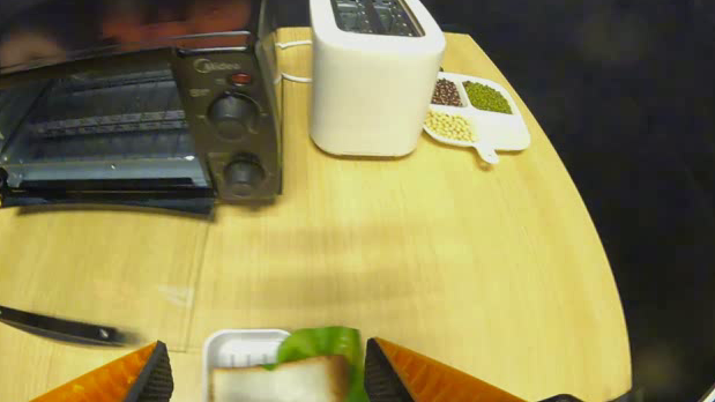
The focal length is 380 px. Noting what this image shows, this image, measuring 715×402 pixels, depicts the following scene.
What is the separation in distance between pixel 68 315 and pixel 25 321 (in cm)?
4.3

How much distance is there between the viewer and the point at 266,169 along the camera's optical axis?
12.26 inches

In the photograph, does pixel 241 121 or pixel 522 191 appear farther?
pixel 522 191

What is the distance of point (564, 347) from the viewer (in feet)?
1.02

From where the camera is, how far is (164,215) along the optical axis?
338mm

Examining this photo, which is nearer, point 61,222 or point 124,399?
point 124,399

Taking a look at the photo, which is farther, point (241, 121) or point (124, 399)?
point (241, 121)

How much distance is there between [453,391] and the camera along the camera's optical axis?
0.354 feet

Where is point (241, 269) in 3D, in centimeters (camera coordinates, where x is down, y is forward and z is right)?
(7.1, 31.9, -10.0)

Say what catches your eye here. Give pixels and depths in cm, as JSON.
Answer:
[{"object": "small white tray", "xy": [233, 348], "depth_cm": 25.3}, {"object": "wooden table", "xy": [436, 261], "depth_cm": 35.4}, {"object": "white pop-up toaster", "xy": [371, 71], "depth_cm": 32.7}, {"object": "black toaster oven", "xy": [112, 101], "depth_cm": 35.7}, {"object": "dark handle", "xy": [54, 327], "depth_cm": 22.3}]

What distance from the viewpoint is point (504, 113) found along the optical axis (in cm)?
47.8

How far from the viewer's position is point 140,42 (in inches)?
7.98

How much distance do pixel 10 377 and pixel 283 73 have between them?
0.55m

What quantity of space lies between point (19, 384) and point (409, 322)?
0.36 meters

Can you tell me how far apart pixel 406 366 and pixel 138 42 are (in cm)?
26.6

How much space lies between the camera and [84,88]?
366mm

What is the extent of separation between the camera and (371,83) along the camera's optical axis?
340mm

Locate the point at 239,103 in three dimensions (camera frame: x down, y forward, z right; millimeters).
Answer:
(-78, 246, -79)
